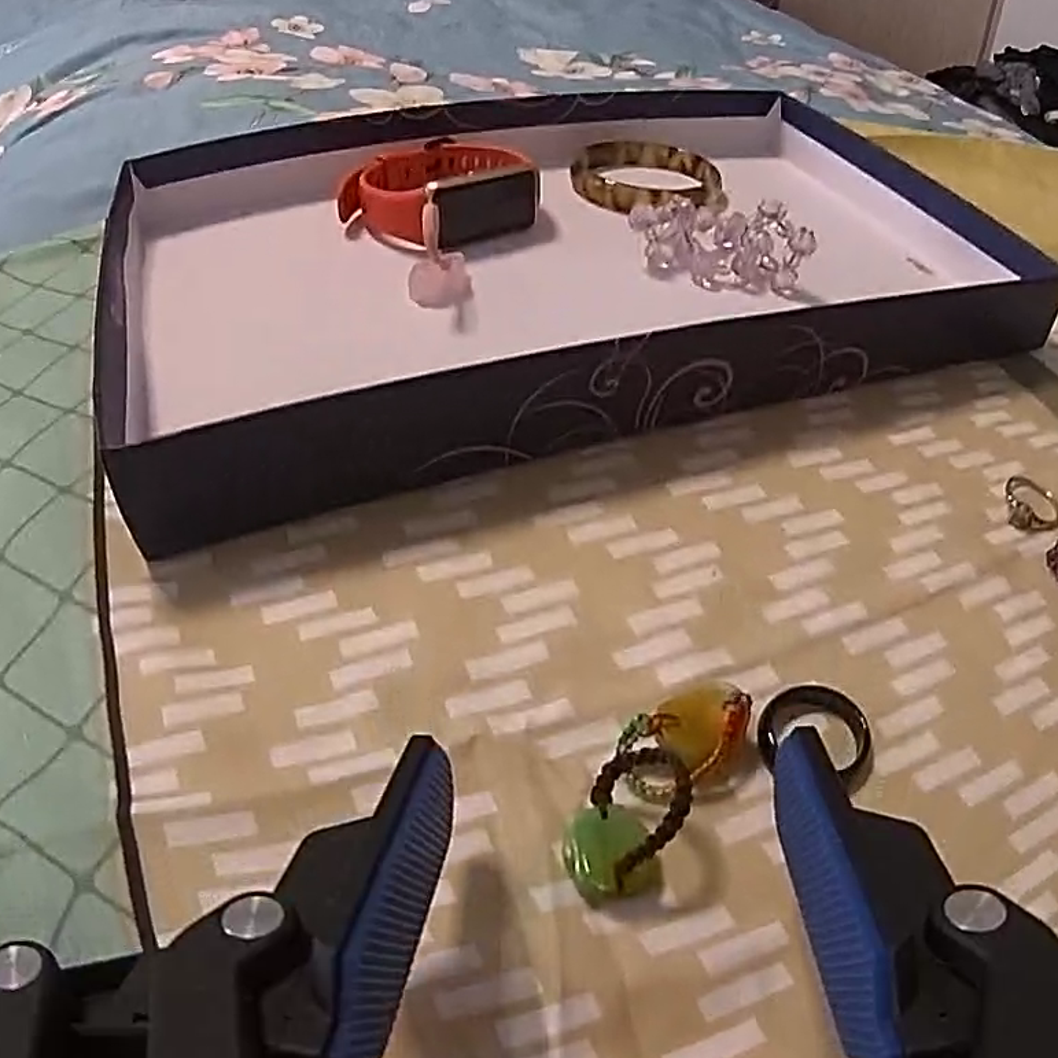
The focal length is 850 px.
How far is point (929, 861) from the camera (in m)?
0.09
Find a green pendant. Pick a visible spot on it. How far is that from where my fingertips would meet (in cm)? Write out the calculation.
Where the fingertips would meet: pixel (610, 757), depth ≈ 13.1 cm
Green pendant: pixel (598, 839), depth ≈ 13.1 cm
Forward = object depth - fingertip depth = 13.1 - 13.1 = 0.0 cm
Right of the fingertips ≈ -0.2 cm
Down from the fingertips ≈ 1.4 cm
Distance = √(forward² + right² + down²) = √(0.0² + (-0.2)² + 1.4²) = 1.4 cm
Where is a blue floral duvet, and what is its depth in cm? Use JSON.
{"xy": [125, 40], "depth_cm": 64.8}
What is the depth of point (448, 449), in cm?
19.0
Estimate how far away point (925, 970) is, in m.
0.07
